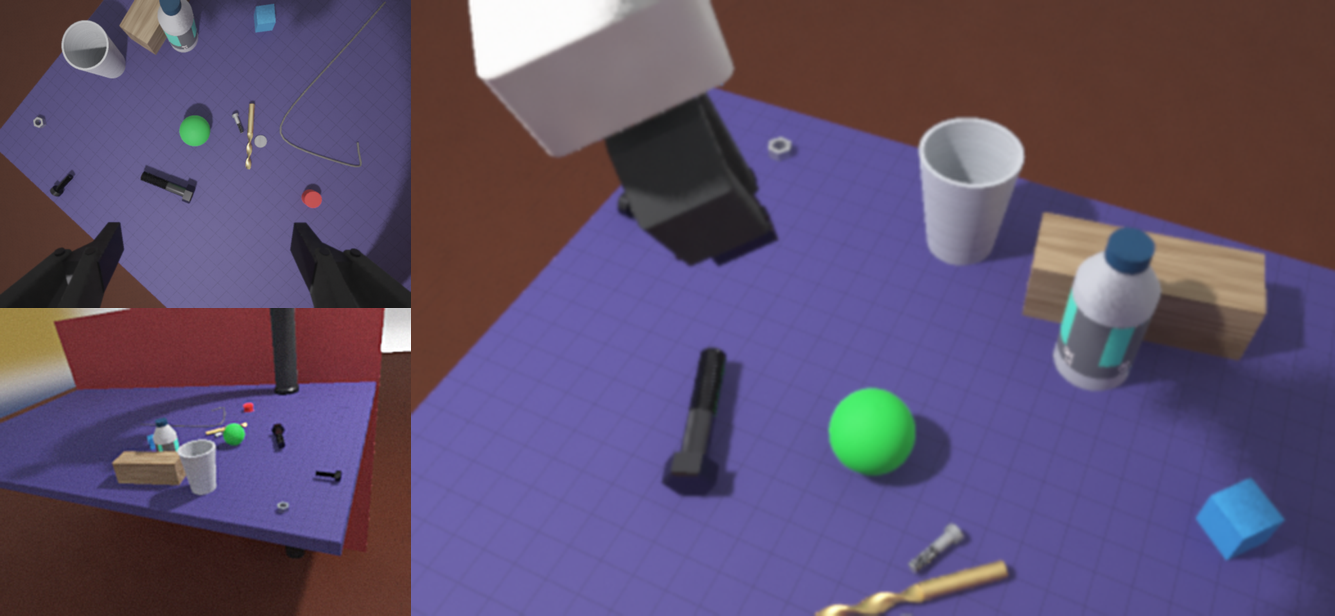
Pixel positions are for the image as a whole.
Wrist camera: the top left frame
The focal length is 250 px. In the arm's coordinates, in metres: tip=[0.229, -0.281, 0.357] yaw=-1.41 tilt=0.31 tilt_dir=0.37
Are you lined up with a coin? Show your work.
Coin: pixel (260, 141)
Where the gripper would land: (218, 170)
Error right in the picture ≈ 0.080 m
Error up in the picture ≈ 0.058 m
Picture right, in the arm's axes = (cos(yaw), sin(yaw)) = (cos(-1.41), sin(-1.41)) = (0.160, -0.987)
Picture up, in the arm's axes = (-sin(yaw), cos(yaw)) = (0.987, 0.160)
Move = error right · picture right + error up · picture up = 0.080 · (0.160, -0.987) + 0.058 · (0.987, 0.160) = (0.070, -0.070) m
Goal = tip + move = (0.229, -0.281) + (0.070, -0.070) = (0.299, -0.351) m
Distance to move = √(0.070² + (-0.070)²) = 0.099 m
Lined up (within 0.02 m)? 0.099 ≥ 0.02, so no
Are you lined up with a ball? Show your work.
Ball: pixel (194, 130)
Where the gripper would land: (218, 170)
Error right in the picture ≈ -0.041 m
Error up in the picture ≈ 0.078 m
Picture right, in the arm's axes = (cos(yaw), sin(yaw)) = (cos(-1.41), sin(-1.41)) = (0.160, -0.987)
Picture up, in the arm's axes = (-sin(yaw), cos(yaw)) = (0.987, 0.160)
Move = error right · picture right + error up · picture up = -0.041 · (0.160, -0.987) + 0.078 · (0.987, 0.160) = (0.070, 0.053) m
Goal = tip + move = (0.229, -0.281) + (0.070, 0.053) = (0.299, -0.228) m
Distance to move = √(0.070² + 0.053²) = 0.088 m
Lined up (within 0.02 m)? 0.088 ≥ 0.02, so no
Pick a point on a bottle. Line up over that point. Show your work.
Bottle: pixel (178, 24)
Where the gripper would land: (218, 170)
Error right in the picture ≈ -0.061 m
Error up in the picture ≈ 0.240 m
Picture right, in the arm's axes = (cos(yaw), sin(yaw)) = (cos(-1.41), sin(-1.41)) = (0.160, -0.987)
Picture up, in the arm's axes = (-sin(yaw), cos(yaw)) = (0.987, 0.160)
Move = error right · picture right + error up · picture up = -0.061 · (0.160, -0.987) + 0.240 · (0.987, 0.160) = (0.227, 0.099) m
Goal = tip + move = (0.229, -0.281) + (0.227, 0.099) = (0.456, -0.182) m
Distance to move = √(0.227² + 0.099²) = 0.248 m
Lined up before the move (within 0.02 m)? 0.248 ≥ 0.02, so no
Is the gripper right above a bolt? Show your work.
Bolt: pixel (169, 186)
Where the gripper would land: (218, 170)
Error right in the picture ≈ -0.094 m
Error up in the picture ≈ -0.027 m
Picture right, in the arm's axes = (cos(yaw), sin(yaw)) = (cos(-1.41), sin(-1.41)) = (0.160, -0.987)
Picture up, in the arm's axes = (-sin(yaw), cos(yaw)) = (0.987, 0.160)
Move = error right · picture right + error up · picture up = -0.094 · (0.160, -0.987) + (-0.027) · (0.987, 0.160) = (-0.042, 0.088) m
Goal = tip + move = (0.229, -0.281) + (-0.042, 0.088) = (0.187, -0.193) m
Distance to move = √((-0.042)² + 0.088²) = 0.098 m
Lined up (within 0.02 m)? 0.098 ≥ 0.02, so no
